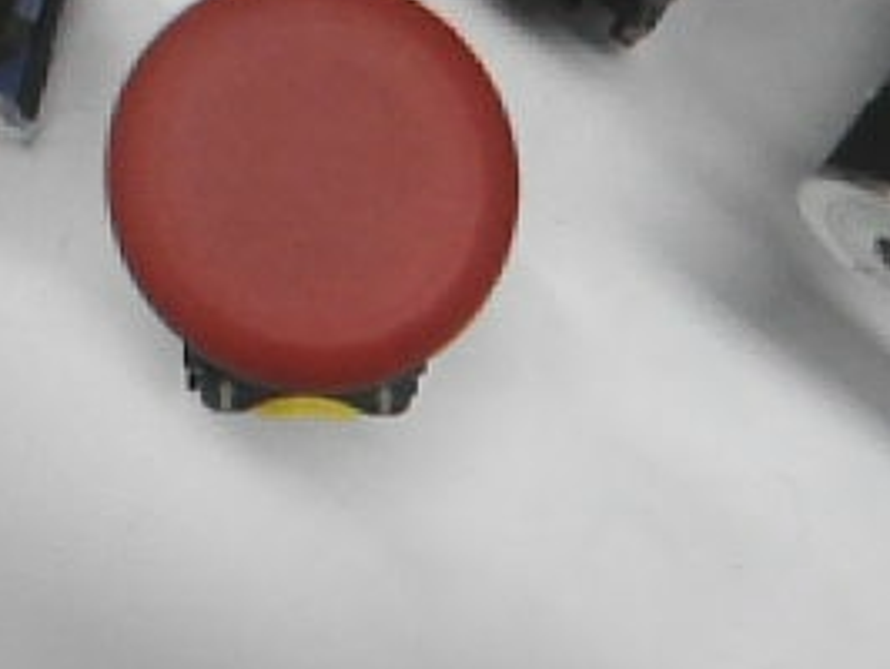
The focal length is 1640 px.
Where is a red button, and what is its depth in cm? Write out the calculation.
Position in the image: (316, 165)
Endpoints: (165, 31), (461, 327)
Size in the image = sqrt((461 - 165)^2 + (327 - 31)^2) = 419 px
Physical size: about 3.8 cm
Depth = focal length * physical size / size in the image = 1640 * 3.8 / 419 = 14.9 cm
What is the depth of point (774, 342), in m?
0.233
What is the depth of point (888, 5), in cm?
23.1
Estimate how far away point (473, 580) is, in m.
0.230
